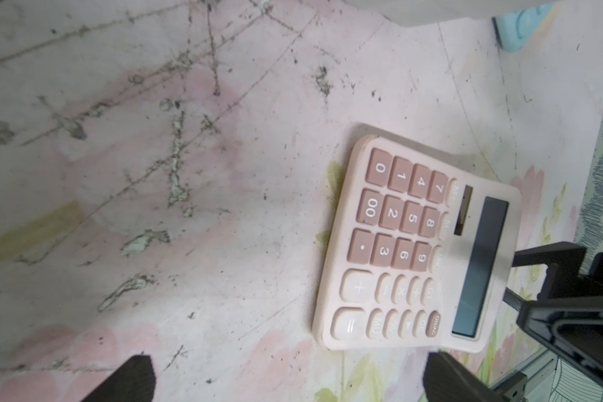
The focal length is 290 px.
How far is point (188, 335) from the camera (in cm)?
13.2
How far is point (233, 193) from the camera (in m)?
0.133
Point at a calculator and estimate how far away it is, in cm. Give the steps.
Position in the image: (427, 223)
Endpoints: (396, 346), (443, 162)
Span in pixels = sqrt((443 - 396)^2 + (346 - 162)^2) = 190 px
Real span: about 11.8 cm
Depth = focal length * real span / span in pixels = 290 * 11.8 / 190 = 18.0 cm
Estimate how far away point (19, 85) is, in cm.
8.9
